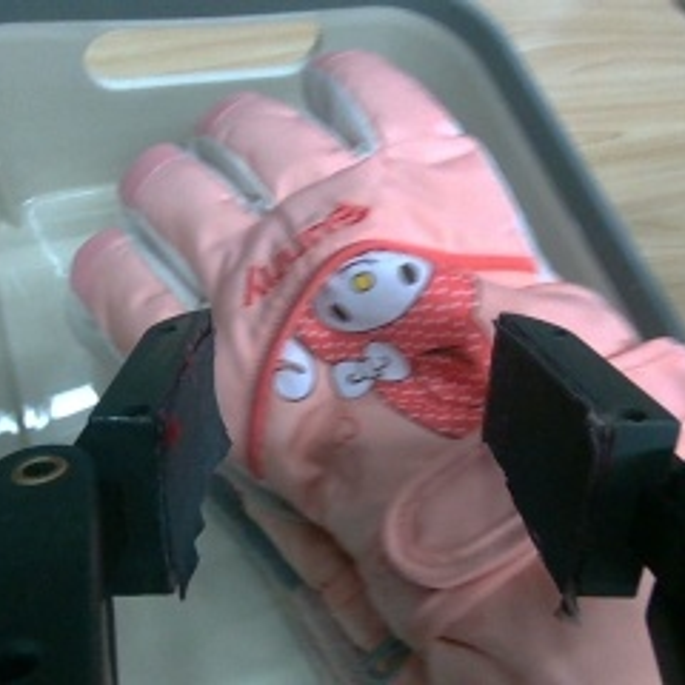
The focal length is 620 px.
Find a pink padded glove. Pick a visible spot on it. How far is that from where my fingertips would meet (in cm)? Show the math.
Where the fingertips would meet: at (353, 378), depth ~ 11.2 cm
Pink padded glove: at (329, 221), depth ~ 12.3 cm
Forward = object depth - fingertip depth = 12.3 - 11.2 = 1.1 cm
Right of the fingertips ~ -0.4 cm
Down from the fingertips ~ -3.1 cm
Distance = sqrt(forward**2 + right**2 + down**2) = sqrt(1.1**2 + (-0.4)**2 + (-3.1)**2) = 3.3 cm
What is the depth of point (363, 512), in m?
0.109
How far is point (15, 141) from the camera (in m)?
0.211
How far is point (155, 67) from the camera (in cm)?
21.8
